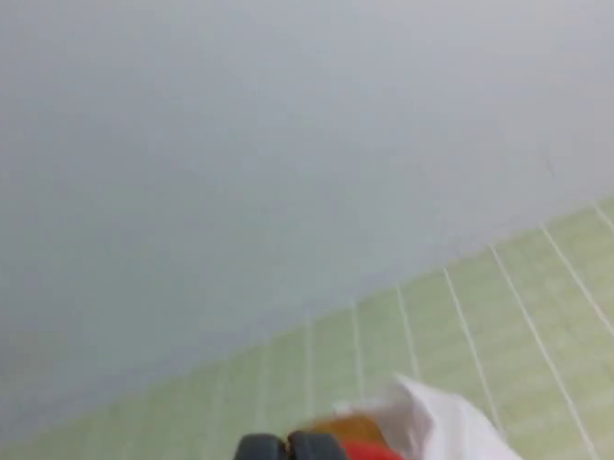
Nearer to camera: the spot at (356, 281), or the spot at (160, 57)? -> the spot at (160, 57)
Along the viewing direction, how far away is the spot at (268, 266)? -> 73 centimeters
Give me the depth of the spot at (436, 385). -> 60 centimeters
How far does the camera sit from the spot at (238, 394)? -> 69 centimeters
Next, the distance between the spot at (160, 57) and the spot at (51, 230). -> 18 centimeters
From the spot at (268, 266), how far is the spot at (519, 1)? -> 29 centimeters
